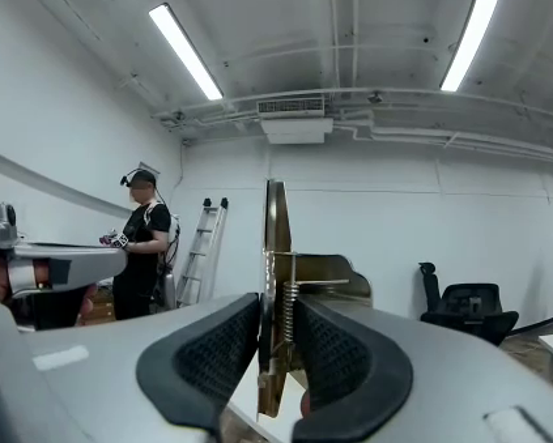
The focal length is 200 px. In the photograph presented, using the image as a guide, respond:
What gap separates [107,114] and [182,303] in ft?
21.874

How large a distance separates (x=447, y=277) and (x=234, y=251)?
690.5 centimetres

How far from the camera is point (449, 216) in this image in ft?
17.076

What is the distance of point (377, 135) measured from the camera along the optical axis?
528.4cm

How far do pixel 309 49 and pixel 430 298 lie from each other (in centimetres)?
703.9

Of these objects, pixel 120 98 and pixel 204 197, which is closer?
pixel 120 98

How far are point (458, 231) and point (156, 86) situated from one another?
10935mm

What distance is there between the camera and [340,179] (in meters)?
6.420

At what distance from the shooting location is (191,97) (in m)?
5.852

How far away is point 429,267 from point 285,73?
7.192m

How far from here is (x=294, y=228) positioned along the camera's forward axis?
645.6 cm

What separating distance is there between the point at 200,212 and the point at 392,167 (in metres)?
7.208

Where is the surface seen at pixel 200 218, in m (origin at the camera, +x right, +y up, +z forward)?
(-2.768, 0.069, 6.973)

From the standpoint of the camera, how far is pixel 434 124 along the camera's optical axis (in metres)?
5.225

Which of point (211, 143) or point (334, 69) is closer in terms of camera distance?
point (334, 69)

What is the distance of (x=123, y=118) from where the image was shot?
506.2cm

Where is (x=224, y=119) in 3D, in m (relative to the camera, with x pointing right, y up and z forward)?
(-1.899, 3.656, 6.444)

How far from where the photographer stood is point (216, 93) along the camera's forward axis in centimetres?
433.4

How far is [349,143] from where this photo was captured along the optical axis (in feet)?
21.688

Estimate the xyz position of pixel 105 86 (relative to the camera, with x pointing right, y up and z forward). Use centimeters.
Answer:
(-533.1, 402.1, 411.8)

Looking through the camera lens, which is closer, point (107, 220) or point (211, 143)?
point (107, 220)
